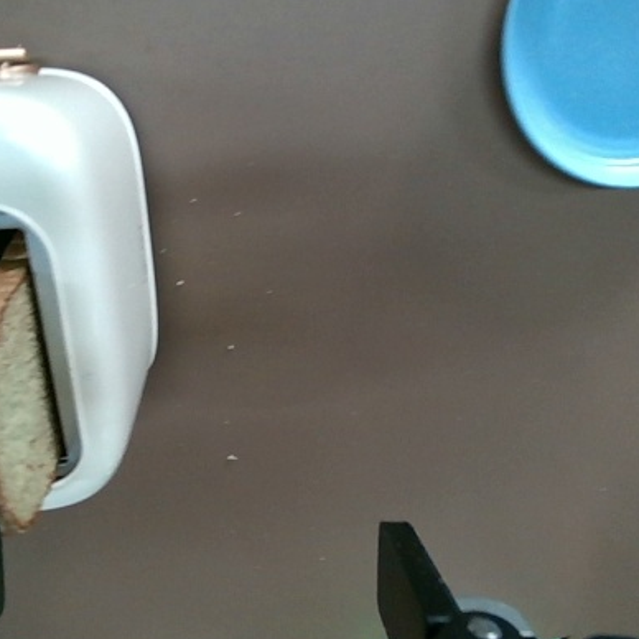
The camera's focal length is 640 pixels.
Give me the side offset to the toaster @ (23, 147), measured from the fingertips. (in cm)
8.0 centimeters to the left.
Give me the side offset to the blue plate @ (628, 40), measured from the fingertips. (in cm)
26.4 centimeters to the right.
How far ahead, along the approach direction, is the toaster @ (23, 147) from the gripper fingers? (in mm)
About 122 millimeters.
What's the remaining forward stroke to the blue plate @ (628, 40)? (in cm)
About 26.2 centimeters.
